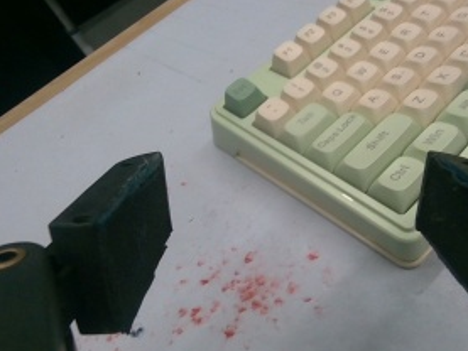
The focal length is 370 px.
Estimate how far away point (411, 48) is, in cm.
19.6
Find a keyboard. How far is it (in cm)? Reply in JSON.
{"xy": [411, 76], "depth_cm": 17.8}
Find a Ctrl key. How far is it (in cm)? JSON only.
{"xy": [396, 186], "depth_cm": 14.5}
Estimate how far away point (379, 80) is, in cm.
18.9
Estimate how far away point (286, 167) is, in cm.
17.8
